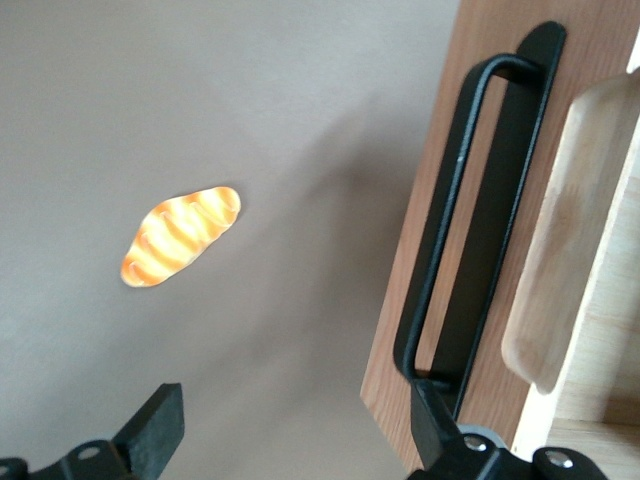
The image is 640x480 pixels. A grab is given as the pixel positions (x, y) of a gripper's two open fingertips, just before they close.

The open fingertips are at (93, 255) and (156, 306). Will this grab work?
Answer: No

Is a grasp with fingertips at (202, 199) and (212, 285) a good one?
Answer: No

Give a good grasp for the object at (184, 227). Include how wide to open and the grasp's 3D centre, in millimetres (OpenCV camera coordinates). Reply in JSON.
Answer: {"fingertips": [[149, 198], [208, 258]], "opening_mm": 83, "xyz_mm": [-144, -17, 391]}

